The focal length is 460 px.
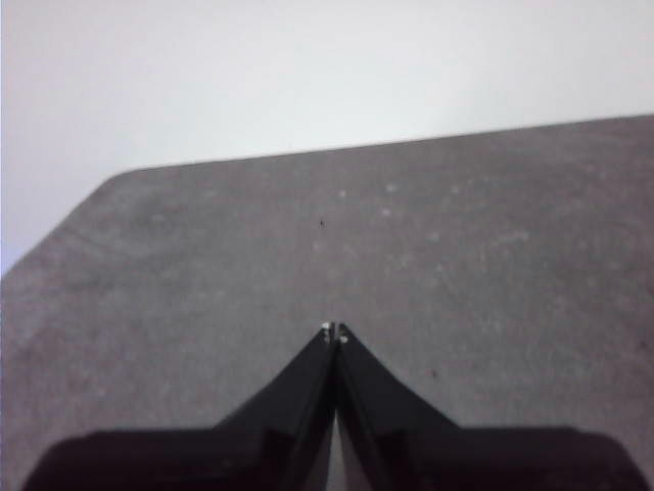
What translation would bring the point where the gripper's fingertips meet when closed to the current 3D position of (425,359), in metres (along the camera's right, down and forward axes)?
(0.066, 0.055, 0.201)

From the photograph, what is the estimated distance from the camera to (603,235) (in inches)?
18.02

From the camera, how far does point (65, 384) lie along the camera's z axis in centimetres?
34.8

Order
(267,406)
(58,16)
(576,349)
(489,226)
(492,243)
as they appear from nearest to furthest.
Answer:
(267,406), (576,349), (492,243), (489,226), (58,16)

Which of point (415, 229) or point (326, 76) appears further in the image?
point (326, 76)

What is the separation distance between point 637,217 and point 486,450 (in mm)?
525

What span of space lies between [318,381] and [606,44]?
80.7cm

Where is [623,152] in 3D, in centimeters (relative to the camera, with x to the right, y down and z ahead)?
(39.4, -12.7, 63.5)

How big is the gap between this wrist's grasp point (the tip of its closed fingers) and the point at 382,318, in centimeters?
25.1

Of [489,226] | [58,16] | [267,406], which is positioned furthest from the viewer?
[58,16]

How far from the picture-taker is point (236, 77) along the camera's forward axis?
2.325 ft

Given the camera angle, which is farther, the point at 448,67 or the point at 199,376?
the point at 448,67

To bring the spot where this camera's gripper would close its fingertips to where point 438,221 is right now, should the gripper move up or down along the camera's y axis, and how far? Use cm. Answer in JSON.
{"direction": "up", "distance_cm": 5.4}

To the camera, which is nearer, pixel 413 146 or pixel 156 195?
pixel 156 195

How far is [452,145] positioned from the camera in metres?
0.735

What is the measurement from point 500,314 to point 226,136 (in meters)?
0.541

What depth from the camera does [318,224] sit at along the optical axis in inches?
21.15

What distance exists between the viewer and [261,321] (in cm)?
39.0

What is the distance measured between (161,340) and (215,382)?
0.251 feet

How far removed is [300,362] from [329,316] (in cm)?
28.3

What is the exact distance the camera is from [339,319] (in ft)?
1.257

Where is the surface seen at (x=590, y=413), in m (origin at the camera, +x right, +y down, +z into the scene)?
(0.155, 0.102, 0.282)

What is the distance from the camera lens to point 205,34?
2.228 ft

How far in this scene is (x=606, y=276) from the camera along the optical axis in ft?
1.313

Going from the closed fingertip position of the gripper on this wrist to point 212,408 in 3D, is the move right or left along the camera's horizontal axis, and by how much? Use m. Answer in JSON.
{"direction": "left", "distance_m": 0.082}

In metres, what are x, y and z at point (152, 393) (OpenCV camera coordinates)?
(-0.129, 0.105, 0.331)

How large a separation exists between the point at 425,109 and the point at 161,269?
48.1cm
